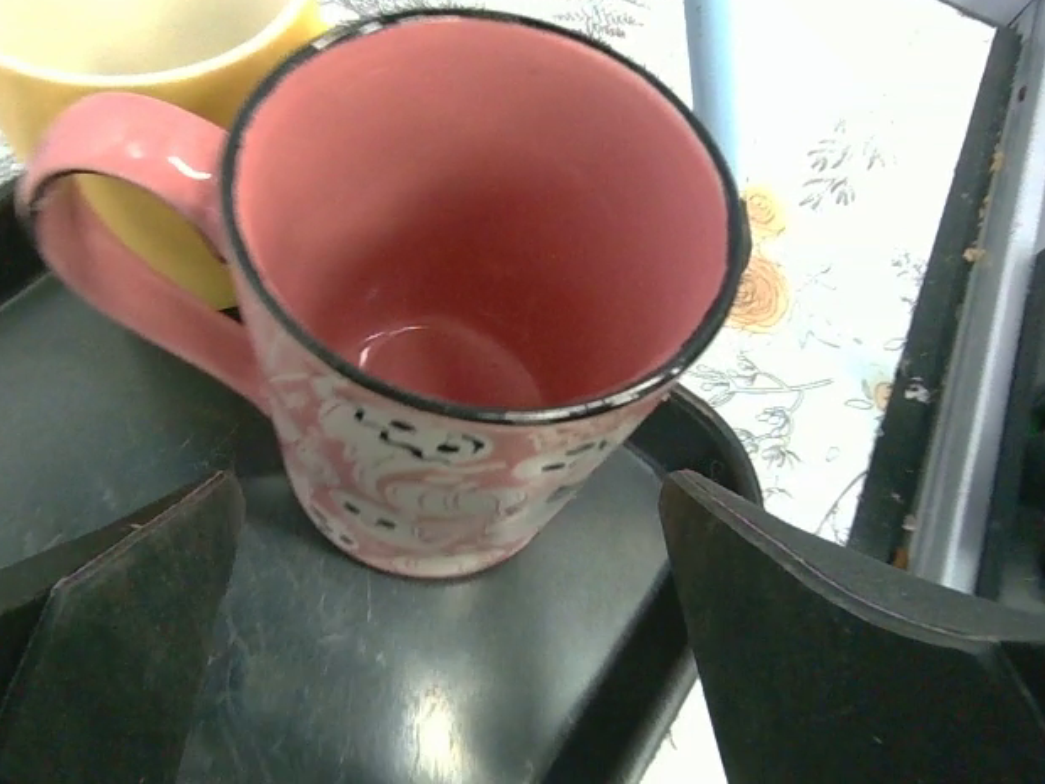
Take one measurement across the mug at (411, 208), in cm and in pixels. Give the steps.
Physical span ~ 11.4 cm
Edges: (234, 391), (580, 36)
Span in the image = sqrt((580 - 234)**2 + (391 - 36)**2) = 496 px
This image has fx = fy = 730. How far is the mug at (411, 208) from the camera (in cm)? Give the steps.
Distance from the camera = focal length * physical span / span in the image = 730 * 11.4 / 496 = 16.8 cm
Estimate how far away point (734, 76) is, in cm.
22.2
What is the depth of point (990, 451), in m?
0.26
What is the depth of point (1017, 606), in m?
0.22
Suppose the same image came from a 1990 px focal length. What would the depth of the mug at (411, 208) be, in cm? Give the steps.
Distance from the camera = focal length * physical span / span in the image = 1990 * 11.4 / 496 = 45.7 cm
